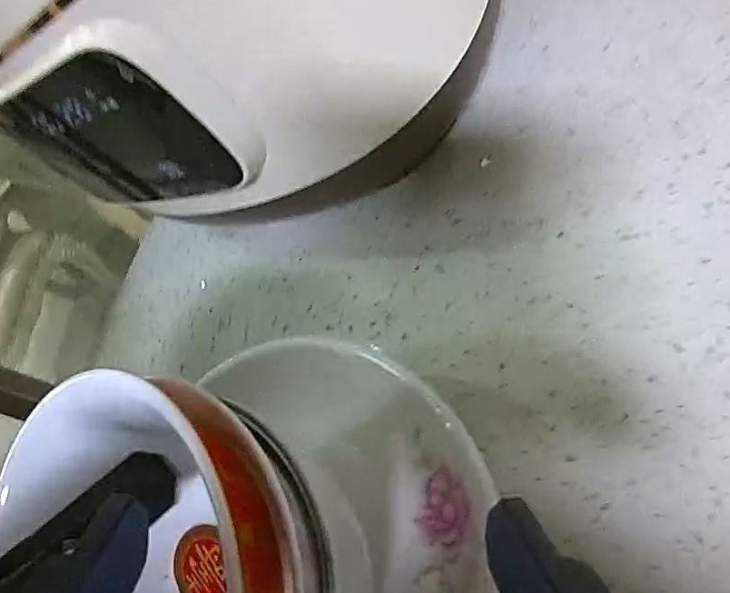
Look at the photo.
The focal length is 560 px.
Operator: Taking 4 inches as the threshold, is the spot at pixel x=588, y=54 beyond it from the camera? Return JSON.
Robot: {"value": true}
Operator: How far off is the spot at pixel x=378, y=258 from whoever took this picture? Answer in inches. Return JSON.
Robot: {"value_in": 9.2}
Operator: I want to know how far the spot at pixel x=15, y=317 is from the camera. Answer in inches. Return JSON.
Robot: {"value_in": 47.1}
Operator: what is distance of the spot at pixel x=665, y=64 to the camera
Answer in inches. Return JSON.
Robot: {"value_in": 8.1}
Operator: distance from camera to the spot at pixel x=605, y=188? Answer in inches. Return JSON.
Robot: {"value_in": 7.8}
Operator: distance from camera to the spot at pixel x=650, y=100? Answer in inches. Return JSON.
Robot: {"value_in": 8.0}
